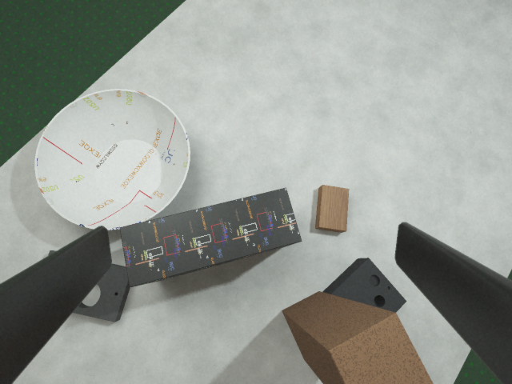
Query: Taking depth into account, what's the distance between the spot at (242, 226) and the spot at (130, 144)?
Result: 11 inches
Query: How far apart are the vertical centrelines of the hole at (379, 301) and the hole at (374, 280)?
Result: 1 inch
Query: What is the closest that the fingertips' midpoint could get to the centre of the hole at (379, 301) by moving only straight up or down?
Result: 9 inches
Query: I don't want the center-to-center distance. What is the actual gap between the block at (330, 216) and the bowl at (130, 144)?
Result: 8 inches
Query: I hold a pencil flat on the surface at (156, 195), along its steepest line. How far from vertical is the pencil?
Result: 43 degrees
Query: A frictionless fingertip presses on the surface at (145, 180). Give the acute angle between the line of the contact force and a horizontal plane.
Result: 90 degrees
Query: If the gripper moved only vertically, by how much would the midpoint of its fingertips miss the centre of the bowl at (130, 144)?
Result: 9 inches
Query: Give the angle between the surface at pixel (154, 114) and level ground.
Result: 57 degrees
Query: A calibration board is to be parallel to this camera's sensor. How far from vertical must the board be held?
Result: 75 degrees
